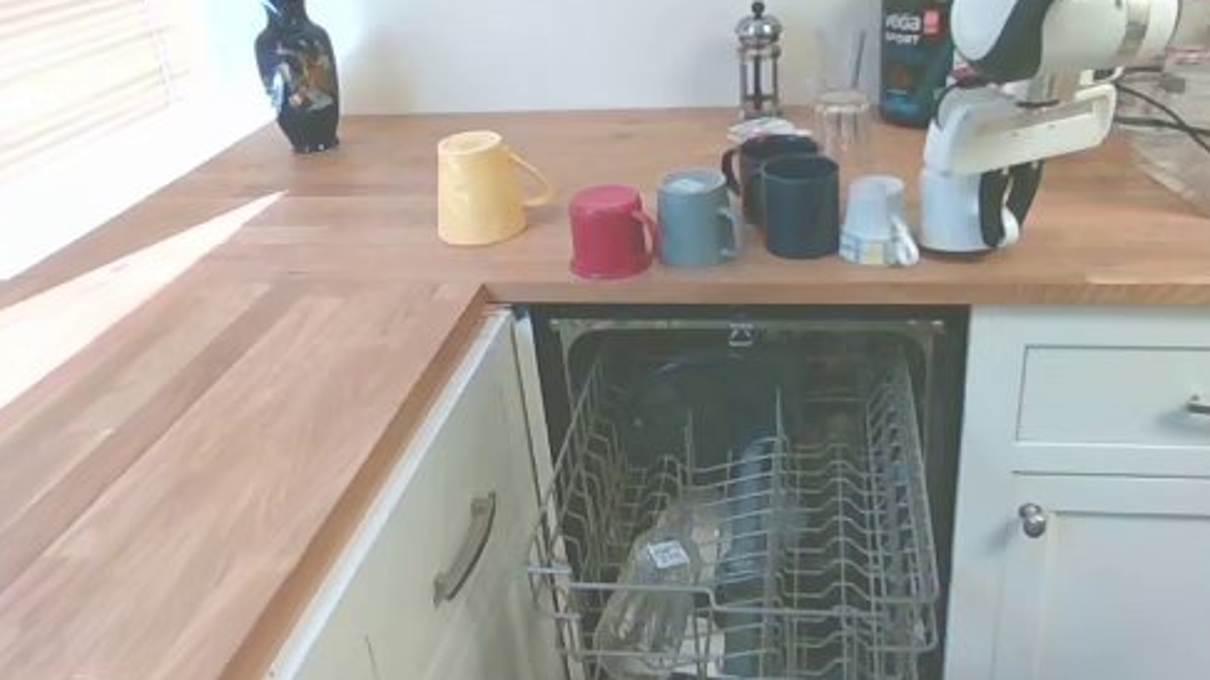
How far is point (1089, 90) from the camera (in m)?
0.931
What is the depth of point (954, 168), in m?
0.923
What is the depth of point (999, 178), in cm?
96.2
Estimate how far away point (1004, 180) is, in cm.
96.6
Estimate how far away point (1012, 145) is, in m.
0.938
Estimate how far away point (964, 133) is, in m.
0.908
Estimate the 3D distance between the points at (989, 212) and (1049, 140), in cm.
9.3
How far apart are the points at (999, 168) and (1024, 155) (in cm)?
2.8
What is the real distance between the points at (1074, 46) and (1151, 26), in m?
0.065
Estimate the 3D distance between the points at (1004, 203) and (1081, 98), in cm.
12.2
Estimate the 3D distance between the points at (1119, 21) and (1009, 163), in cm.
20.8
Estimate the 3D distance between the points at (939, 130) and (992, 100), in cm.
5.3
